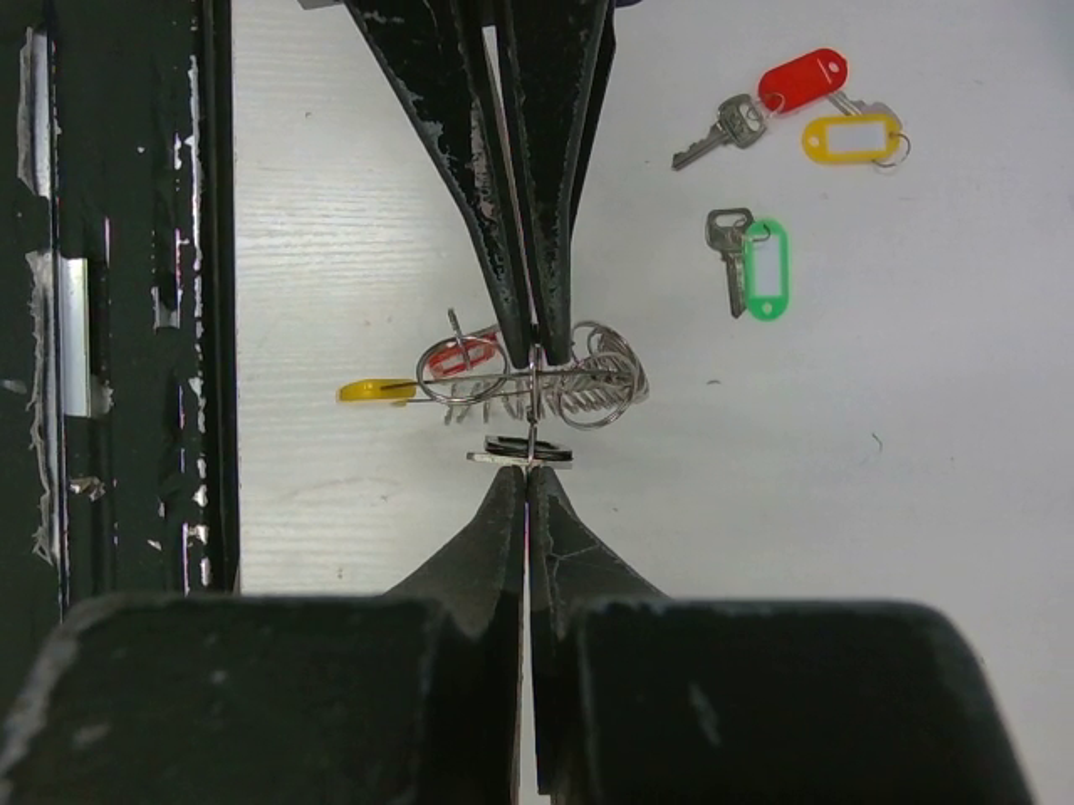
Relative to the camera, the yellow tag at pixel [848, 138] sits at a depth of 12.6 inches.
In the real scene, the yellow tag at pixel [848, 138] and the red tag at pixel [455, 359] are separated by 8.7 inches, point to point.
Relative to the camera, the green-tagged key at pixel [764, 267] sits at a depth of 12.5 inches.
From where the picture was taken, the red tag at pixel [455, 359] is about 11.8 inches away.
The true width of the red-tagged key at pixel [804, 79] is 0.9 inches.
